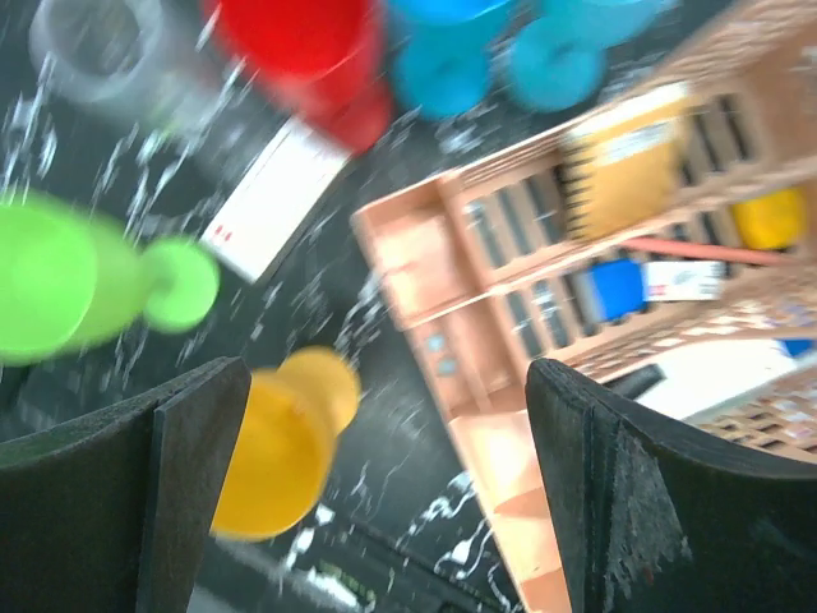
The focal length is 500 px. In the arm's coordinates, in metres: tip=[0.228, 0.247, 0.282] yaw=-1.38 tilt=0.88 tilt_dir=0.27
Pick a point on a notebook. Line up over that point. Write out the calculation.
Notebook: at (622, 152)
Where the gripper would land: (416, 333)
Offset right in the image ≈ 0.140 m
Offset up in the image ≈ 0.124 m
Image right, in the arm's axes = (cos(yaw), sin(yaw)) = (cos(-1.38), sin(-1.38)) = (0.190, -0.982)
Image up, in the arm's axes = (-sin(yaw), cos(yaw)) = (0.982, 0.190)
Move = offset right × image right + offset up × image up = 0.140 × (0.190, -0.982) + 0.124 × (0.982, 0.190) = (0.148, -0.114) m
New position = tip + move = (0.228, 0.247) + (0.148, -0.114) = (0.376, 0.133) m
Distance to move = √(0.148² + (-0.114)²) = 0.187 m
Lined up to begin with (within 0.02 m)? 0.187 ≥ 0.02, so no
